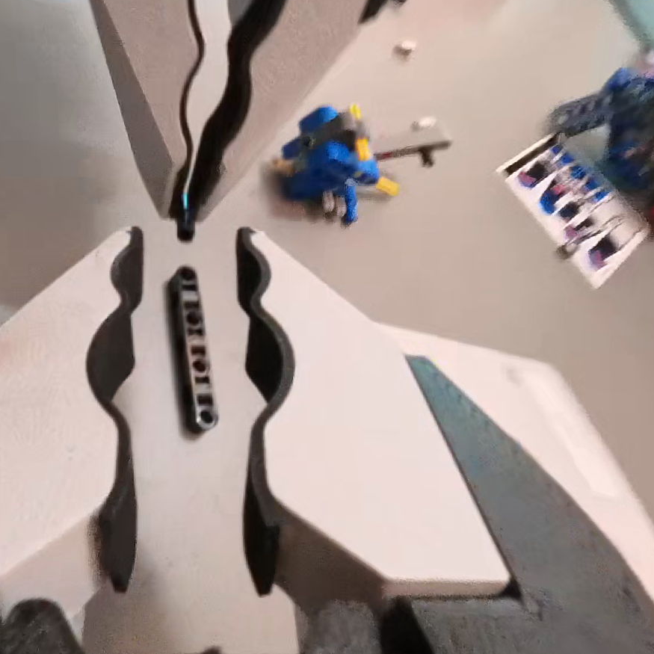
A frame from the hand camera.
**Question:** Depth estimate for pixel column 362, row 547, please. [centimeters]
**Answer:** 7.0 centimeters.

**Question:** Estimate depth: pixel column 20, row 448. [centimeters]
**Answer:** 7.2 centimeters.

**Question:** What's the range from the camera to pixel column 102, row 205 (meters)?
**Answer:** 0.196 meters.

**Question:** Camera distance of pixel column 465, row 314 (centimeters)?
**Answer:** 27.9 centimeters.

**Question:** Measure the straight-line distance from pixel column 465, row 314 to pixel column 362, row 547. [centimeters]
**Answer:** 21.8 centimeters.

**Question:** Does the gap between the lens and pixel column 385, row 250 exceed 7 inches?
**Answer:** Yes.

